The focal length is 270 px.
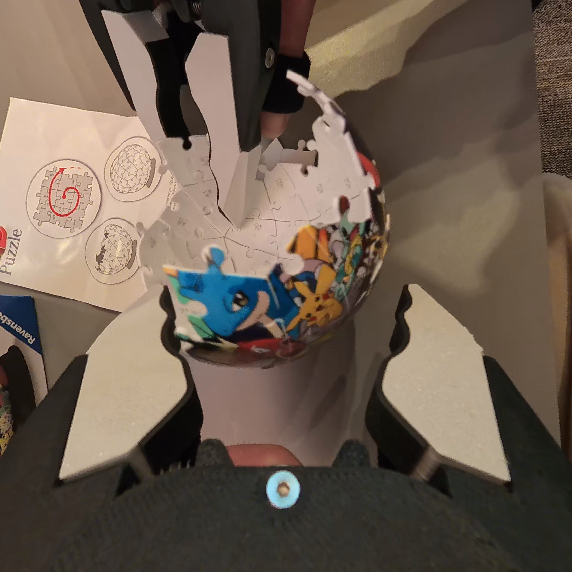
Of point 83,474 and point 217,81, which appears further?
point 217,81

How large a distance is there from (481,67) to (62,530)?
0.971ft

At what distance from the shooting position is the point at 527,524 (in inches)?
1.80

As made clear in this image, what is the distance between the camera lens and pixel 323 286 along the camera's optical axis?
0.095 m

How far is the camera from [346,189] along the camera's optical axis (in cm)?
11.2

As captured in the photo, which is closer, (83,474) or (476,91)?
(83,474)

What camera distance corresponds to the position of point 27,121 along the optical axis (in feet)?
0.749

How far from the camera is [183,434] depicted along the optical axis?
0.223 ft

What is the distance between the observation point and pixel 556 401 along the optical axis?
0.169m

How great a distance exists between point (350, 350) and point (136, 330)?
0.138 m

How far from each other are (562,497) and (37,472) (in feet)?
0.336

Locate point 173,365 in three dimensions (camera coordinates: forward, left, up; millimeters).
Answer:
(77, 33, -23)

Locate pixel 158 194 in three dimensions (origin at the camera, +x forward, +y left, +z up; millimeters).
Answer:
(210, 97, 69)

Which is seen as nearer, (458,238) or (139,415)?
(139,415)

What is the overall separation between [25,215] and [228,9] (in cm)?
22.9

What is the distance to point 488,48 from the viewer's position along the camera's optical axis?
19.4 cm

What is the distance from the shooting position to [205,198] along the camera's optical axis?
0.174 metres

